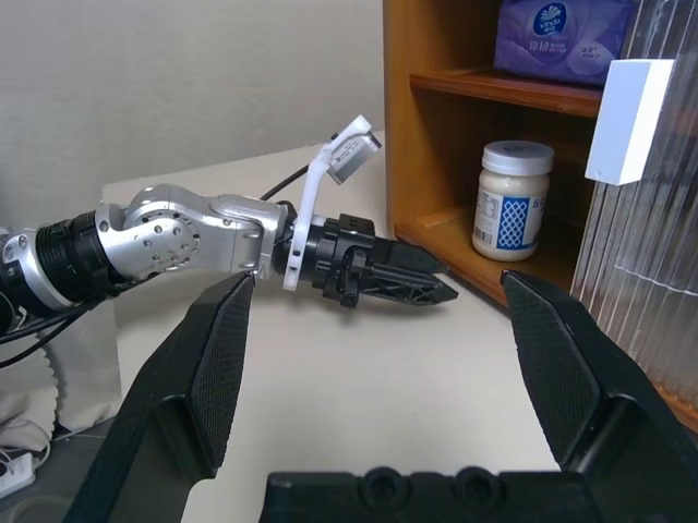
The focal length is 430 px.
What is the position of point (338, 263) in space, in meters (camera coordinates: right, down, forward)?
(-0.003, 0.002, 0.307)

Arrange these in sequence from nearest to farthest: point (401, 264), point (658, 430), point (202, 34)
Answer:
1. point (658, 430)
2. point (401, 264)
3. point (202, 34)

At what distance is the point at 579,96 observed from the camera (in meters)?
0.240

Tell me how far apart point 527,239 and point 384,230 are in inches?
5.96

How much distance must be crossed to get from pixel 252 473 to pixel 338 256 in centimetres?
14.8

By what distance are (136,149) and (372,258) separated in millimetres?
730

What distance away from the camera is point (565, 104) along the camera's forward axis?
24.5 cm

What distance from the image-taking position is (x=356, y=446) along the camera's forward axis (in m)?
0.253

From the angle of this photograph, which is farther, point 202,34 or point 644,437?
point 202,34

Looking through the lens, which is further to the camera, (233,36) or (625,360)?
(233,36)

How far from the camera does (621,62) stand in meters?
0.191

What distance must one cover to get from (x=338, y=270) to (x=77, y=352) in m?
0.904

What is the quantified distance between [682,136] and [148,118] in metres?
0.867

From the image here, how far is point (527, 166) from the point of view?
1.080 feet

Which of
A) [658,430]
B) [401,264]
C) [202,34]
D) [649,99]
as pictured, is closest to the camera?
[658,430]

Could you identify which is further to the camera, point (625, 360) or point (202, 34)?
point (202, 34)

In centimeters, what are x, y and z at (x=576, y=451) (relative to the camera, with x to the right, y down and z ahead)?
(4.0, 3.3, 7.4)

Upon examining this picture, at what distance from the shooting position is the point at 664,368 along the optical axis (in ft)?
0.816

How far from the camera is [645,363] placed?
0.259m

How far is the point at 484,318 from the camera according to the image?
342 millimetres

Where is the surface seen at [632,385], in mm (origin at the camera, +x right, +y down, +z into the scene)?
(46, 20, 68)

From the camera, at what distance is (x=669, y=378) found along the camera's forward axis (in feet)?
0.817

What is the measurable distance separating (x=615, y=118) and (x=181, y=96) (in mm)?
825
